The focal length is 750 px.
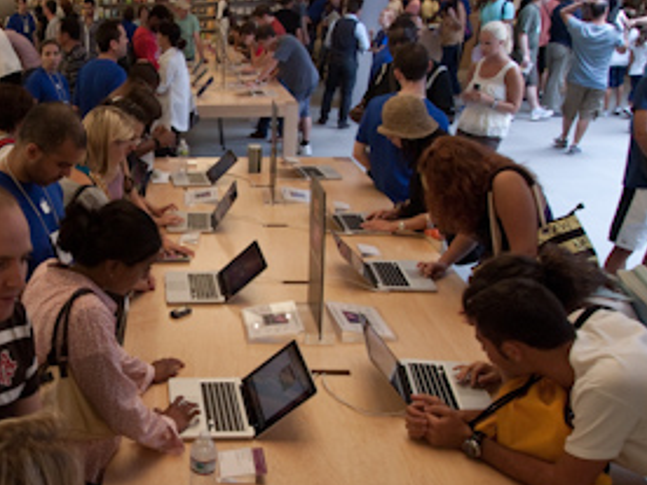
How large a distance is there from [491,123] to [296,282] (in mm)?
2995

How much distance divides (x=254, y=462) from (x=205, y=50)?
11368 millimetres

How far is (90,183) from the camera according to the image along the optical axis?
10.2 ft

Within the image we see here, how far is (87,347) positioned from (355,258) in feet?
6.22

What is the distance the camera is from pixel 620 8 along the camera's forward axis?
13.5 m

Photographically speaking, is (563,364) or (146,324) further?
(146,324)

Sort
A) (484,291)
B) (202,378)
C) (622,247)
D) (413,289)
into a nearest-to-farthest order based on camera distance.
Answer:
(484,291) < (202,378) < (413,289) < (622,247)

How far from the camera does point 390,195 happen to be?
4.62 metres

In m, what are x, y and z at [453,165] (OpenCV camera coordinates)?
(0.43, -0.27, 2.94)

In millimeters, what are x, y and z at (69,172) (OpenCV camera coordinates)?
(-1037, -290, 2927)

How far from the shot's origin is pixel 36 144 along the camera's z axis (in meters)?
2.53

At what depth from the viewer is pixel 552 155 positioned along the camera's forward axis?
9.08m

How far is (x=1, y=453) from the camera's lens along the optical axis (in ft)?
3.02

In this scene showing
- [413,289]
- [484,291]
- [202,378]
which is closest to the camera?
[484,291]

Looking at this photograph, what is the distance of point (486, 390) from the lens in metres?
2.51

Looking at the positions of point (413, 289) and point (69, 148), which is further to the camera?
point (413, 289)

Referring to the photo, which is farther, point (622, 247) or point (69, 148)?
point (622, 247)

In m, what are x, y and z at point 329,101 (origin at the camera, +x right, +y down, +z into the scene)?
(-0.02, -1.90, 10.65)

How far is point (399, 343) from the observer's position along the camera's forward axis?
2815 millimetres

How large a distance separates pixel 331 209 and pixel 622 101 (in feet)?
29.4

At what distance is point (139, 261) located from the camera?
1.94 m

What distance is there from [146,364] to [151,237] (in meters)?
0.56

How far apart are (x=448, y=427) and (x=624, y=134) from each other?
9000mm
